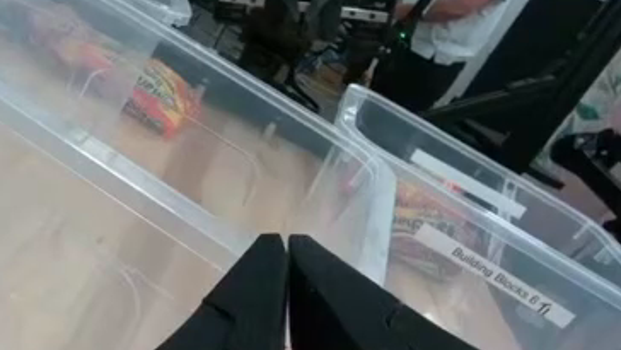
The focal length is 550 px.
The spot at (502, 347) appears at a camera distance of 16 inches.
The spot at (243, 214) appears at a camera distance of 14 inches.
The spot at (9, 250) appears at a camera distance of 8 inches.
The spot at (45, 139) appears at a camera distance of 7 inches.
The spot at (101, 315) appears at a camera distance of 8 inches.
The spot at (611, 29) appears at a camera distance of 29 inches.
